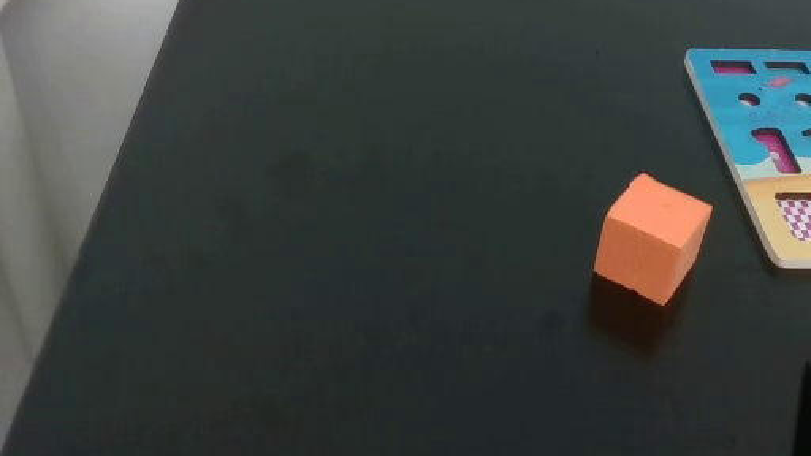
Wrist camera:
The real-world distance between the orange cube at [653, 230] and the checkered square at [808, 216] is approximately 103 mm.
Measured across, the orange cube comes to 41 mm.
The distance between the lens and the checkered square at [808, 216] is 445 mm.
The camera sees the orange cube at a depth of 381 mm.
